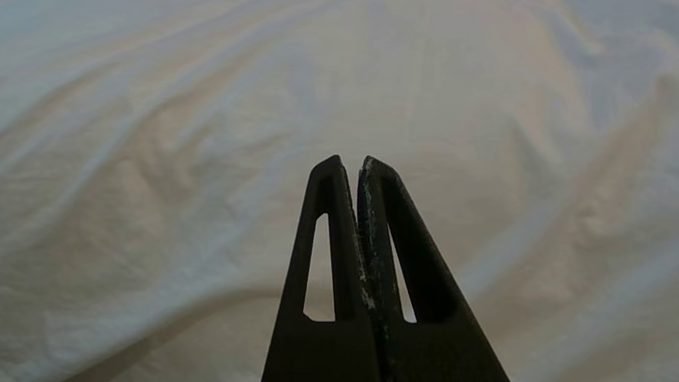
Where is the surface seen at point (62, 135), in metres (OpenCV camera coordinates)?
(-0.212, -0.042, 0.370)

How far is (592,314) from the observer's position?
359 mm

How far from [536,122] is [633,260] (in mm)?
120

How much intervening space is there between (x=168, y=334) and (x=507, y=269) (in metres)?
0.261

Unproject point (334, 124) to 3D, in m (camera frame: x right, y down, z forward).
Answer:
(-0.004, -0.049, 0.361)

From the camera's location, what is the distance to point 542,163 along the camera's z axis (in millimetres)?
349

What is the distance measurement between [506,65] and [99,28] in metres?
0.349

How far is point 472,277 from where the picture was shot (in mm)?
351

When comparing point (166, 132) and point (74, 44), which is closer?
point (166, 132)

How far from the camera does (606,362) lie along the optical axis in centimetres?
35.5

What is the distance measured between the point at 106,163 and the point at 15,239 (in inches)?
3.75

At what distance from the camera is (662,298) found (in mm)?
351

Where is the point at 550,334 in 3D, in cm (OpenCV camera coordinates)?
(15.1, 10.3, 36.2)

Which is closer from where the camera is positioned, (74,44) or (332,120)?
(332,120)

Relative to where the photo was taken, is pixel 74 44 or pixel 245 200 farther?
pixel 74 44

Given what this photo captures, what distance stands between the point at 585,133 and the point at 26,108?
417mm

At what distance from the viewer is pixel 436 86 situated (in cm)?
37.5

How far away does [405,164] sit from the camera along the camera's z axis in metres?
0.348

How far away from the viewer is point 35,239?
0.375 meters

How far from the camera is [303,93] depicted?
378mm
